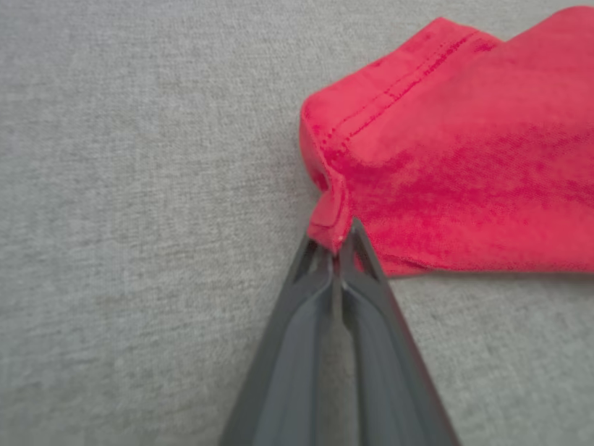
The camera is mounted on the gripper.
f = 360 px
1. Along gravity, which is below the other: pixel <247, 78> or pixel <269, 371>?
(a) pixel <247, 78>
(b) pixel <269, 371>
a
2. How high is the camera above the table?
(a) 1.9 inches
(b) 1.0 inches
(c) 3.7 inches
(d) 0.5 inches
c
